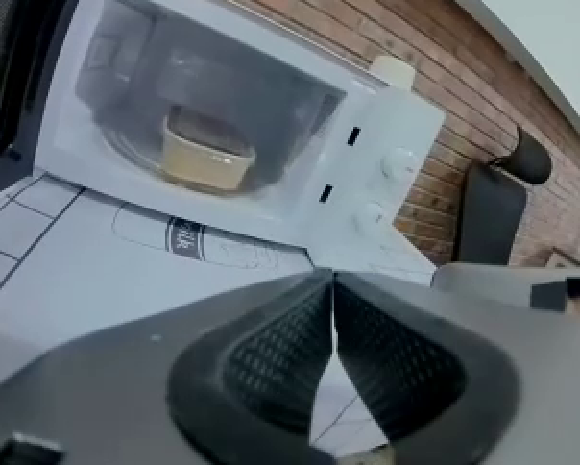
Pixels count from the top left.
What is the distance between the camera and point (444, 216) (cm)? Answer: 108.1 cm.
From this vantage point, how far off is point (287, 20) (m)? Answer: 0.588 m.
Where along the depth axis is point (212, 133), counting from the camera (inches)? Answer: 13.6 in.
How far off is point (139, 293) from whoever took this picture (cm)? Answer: 25.6 cm.
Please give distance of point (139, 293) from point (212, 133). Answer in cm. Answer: 20.1 cm.
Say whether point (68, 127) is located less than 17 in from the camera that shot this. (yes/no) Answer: Yes.
